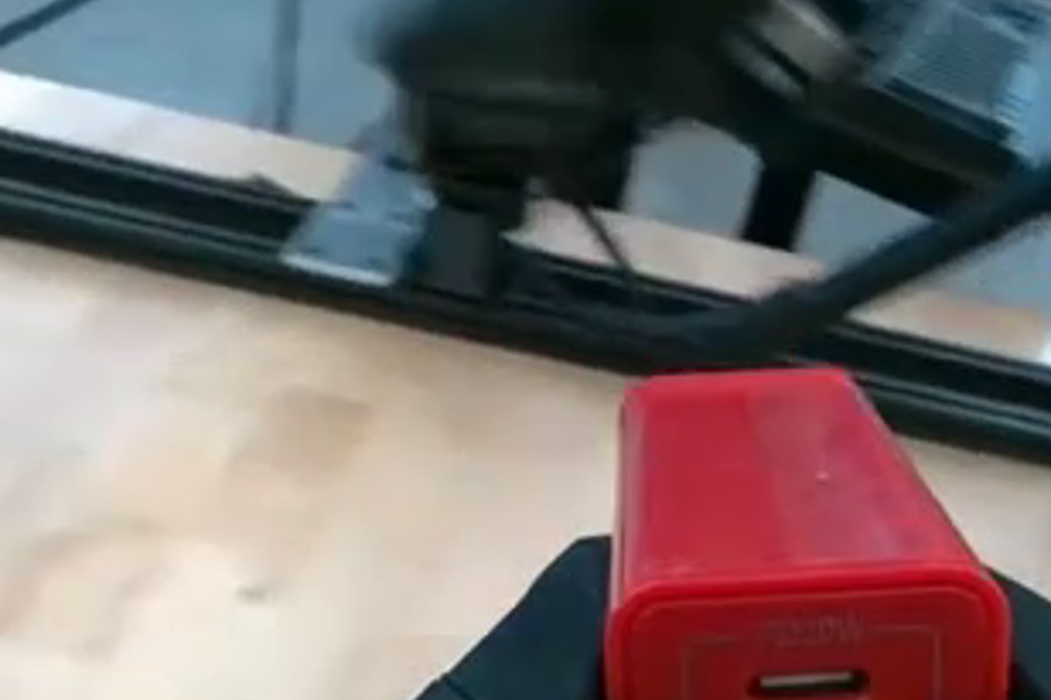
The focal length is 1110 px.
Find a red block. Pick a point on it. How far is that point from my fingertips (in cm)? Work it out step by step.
Where the fingertips would meet: pixel (763, 581), depth ≈ 11.0 cm
Red block: pixel (807, 630), depth ≈ 7.5 cm
Ahead = object depth - fingertip depth = 7.5 - 11.0 = -3.5 cm
Right of the fingertips ≈ 0.0 cm
Down from the fingertips ≈ -0.3 cm
Total distance = √(ahead² + right² + down²) = √((-3.5)² + 0.0² + (-0.3)²) = 3.5 cm
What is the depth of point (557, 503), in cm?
47.0
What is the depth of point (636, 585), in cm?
7.6
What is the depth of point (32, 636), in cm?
35.9
